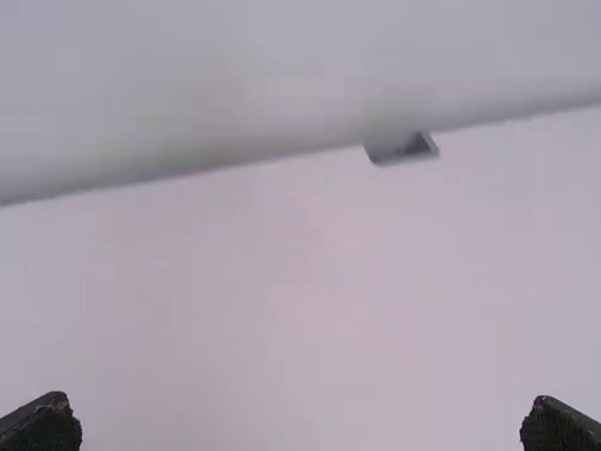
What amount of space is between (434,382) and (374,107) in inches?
10.10

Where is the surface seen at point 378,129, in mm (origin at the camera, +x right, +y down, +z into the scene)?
(76, -93, 460)

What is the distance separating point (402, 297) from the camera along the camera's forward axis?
33.2 cm

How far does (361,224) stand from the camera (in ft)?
1.216

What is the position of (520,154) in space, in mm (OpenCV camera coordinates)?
(203, -65, 432)

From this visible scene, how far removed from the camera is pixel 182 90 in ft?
1.198

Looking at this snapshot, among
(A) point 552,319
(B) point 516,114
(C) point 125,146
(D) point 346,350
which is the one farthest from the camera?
(B) point 516,114

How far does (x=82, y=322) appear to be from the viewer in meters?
0.306

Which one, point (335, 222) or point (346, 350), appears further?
point (335, 222)

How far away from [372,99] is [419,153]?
66 millimetres

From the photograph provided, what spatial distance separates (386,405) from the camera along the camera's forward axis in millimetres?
283

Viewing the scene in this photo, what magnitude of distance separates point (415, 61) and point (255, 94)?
0.144 metres

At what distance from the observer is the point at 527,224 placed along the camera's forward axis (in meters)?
0.380

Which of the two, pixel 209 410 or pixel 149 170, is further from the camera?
pixel 149 170

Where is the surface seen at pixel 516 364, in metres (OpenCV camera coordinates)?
(0.144, 0.093, 0.304)

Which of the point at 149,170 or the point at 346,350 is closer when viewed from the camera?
the point at 346,350

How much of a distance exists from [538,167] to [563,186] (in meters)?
0.027

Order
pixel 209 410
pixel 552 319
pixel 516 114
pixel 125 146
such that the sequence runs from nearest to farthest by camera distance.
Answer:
pixel 209 410
pixel 552 319
pixel 125 146
pixel 516 114

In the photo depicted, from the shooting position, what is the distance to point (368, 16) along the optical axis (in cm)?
36.8

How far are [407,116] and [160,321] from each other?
303mm

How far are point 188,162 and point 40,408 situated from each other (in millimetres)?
352

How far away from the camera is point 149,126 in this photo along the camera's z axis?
0.378 meters

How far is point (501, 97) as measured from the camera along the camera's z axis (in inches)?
18.97
